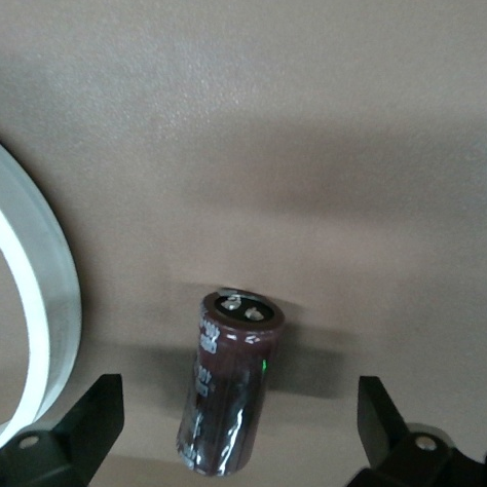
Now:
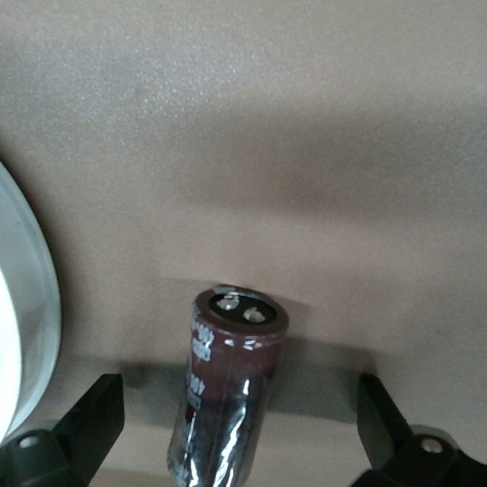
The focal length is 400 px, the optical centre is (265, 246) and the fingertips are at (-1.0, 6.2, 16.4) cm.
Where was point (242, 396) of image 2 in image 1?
[243, 385]
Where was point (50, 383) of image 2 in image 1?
[71, 376]
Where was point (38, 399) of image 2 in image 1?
[60, 390]
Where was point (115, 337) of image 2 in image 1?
[130, 335]
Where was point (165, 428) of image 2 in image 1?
[175, 416]
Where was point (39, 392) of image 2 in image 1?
[62, 383]
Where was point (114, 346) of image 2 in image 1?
[129, 343]
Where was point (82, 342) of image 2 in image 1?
[100, 340]
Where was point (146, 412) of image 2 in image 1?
[160, 398]
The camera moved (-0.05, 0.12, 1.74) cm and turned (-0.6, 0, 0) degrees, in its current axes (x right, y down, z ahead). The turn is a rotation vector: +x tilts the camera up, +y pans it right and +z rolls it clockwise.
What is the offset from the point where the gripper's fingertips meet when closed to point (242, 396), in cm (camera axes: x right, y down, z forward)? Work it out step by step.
Same point in image 1: (243, 385)
Lens distortion: small
Without the rotation = (243, 385) rotated by (0.6, 0, 0) degrees = (243, 380)
Shift in y = 380 - 396 = -16 px
Pixels from centre = 380 - 246 = 134 px
Depth = (focal length · move down - pixels from centre · move ahead) / shift = (400 · 0.12 - 134 · 1.74) / (-16) = (48 - 233.16) / (-16) = -185.16 / (-16) = 11.6 cm
Right of the camera = (x - centre x) · depth / focal length = (242 - 265) · 11.6 / 400 = -0.7 cm
Down from the camera = (y - centre y) · depth / focal length = (396 - 246) · 11.6 / 400 = 4.3 cm
From the fingertips = (right, down, depth) - fingertips = (-0.7, 4.3, 11.6) - (-1.0, 6.2, 16.4) = (0.3, -1.9, -4.8) cm
If I closed now, would that point be between the fingertips? no
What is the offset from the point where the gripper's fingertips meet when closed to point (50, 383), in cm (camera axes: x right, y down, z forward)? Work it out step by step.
Same point in image 1: (71, 376)
Lens distortion: small
Without the rotation = (71, 376) rotated by (0.6, 0, 0) degrees = (72, 371)
Shift in x = 72 - 50 = 22 px
Pixels from centre = 72 - 265 = -193 px
Depth = (focal length · move right - pixels from centre · move ahead) / shift = (400 · (-0.05) - (-193) · 1.74) / 22 = (-20 - (-335.82)) / 22 = 315.82 / 22 = 14.4 cm
Right of the camera = (x - centre x) · depth / focal length = (50 - 265) · 14.4 / 400 = -7.7 cm
Down from the camera = (y - centre y) · depth / focal length = (383 - 246) · 14.4 / 400 = 4.9 cm
From the fingertips = (right, down, depth) - fingertips = (-7.7, 4.9, 14.4) - (-1.0, 6.2, 16.4) = (-6.7, -1.3, -2.0) cm
If I closed now, would that point be between the fingertips? no
